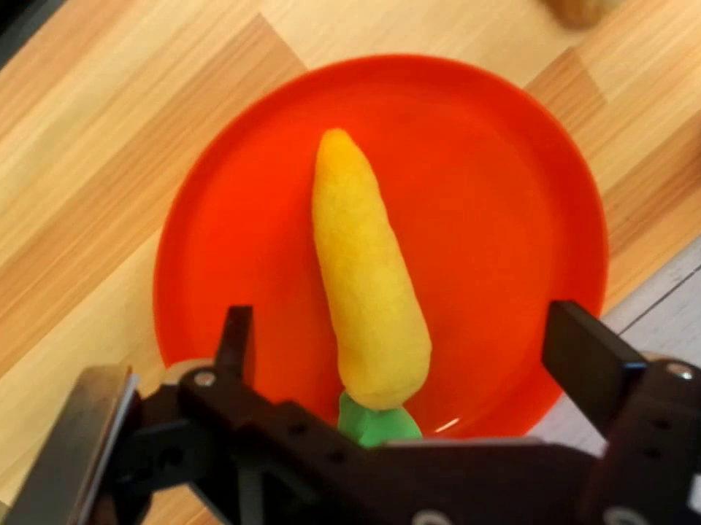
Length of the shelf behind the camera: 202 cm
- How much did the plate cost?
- Can't tell from the photo.
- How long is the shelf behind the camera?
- 202 cm.
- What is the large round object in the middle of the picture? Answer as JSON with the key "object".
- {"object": "plate"}
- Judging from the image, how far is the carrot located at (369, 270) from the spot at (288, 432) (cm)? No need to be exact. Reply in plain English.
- Straight line: 12 cm.
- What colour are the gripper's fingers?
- Black.
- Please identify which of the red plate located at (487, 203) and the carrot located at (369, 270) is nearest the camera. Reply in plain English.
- The carrot is nearer.
